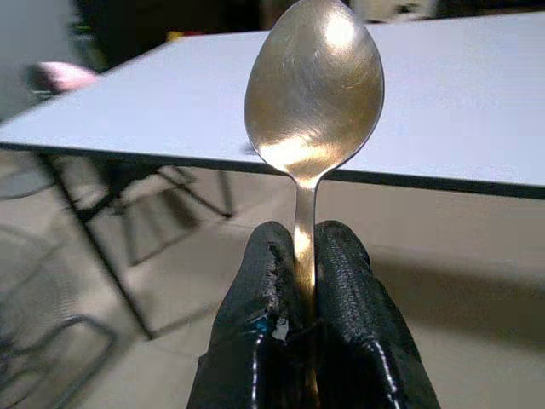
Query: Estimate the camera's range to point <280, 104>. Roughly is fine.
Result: 5 inches.
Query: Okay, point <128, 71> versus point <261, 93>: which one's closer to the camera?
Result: Point <261, 93>.
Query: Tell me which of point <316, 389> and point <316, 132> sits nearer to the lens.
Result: Point <316, 389>.
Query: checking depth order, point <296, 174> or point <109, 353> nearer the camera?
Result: Point <296, 174>.
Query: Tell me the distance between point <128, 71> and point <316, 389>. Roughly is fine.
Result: 35 inches.
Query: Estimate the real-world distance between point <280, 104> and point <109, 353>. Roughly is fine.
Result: 40 inches.
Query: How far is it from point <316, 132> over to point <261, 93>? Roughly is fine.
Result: 1 inch.
